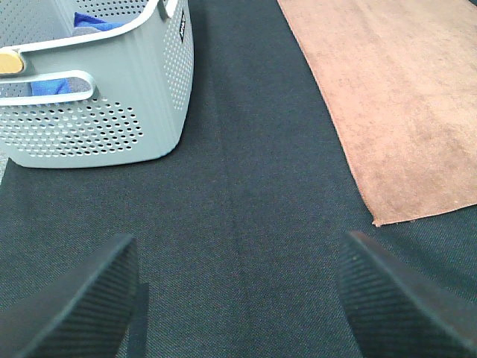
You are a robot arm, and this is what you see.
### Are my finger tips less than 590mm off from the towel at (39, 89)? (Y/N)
Y

